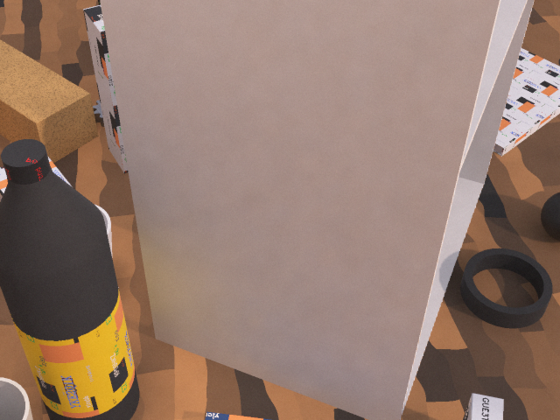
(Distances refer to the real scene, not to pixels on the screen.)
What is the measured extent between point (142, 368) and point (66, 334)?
182 mm

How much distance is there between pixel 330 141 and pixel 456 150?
0.087 meters

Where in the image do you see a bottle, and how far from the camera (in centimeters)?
[63,291], 56.2 centimeters

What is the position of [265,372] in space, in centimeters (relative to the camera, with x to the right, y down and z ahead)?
(-1.4, 15.9, 74.6)

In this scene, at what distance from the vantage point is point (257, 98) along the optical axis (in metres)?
0.521

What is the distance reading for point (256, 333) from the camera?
70.8 cm

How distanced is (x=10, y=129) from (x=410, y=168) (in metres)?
0.660

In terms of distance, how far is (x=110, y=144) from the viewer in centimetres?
98.8

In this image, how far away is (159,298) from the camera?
73.7 cm

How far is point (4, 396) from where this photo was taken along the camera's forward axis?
0.634 metres

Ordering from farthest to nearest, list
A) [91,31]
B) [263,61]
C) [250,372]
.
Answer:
[91,31] → [250,372] → [263,61]

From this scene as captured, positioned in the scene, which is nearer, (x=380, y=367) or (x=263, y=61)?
(x=263, y=61)

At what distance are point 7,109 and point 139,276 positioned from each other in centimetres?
30.0

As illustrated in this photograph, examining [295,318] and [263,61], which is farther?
[295,318]

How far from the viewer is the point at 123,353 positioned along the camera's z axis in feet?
2.182

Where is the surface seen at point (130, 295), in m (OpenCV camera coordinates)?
(-0.163, 0.093, 0.831)

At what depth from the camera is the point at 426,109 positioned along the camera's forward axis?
47.1 centimetres

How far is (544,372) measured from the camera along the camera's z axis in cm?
76.8
